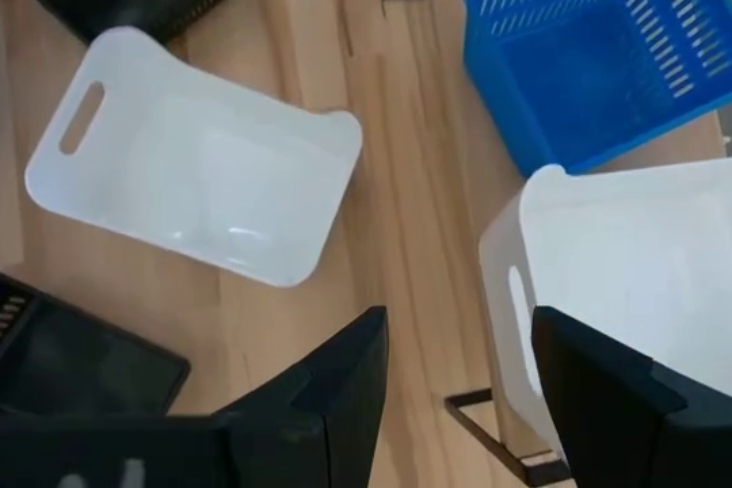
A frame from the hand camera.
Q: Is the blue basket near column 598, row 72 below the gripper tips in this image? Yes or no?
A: no
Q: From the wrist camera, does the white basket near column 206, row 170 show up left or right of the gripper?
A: left
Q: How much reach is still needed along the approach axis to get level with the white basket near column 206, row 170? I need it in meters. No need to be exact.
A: 0.28m
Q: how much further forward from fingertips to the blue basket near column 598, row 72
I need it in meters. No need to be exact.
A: 0.38m
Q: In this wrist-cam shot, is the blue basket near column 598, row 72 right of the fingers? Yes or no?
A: yes
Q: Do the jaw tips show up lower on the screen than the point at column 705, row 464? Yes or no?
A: no
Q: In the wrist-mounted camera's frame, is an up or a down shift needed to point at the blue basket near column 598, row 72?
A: up
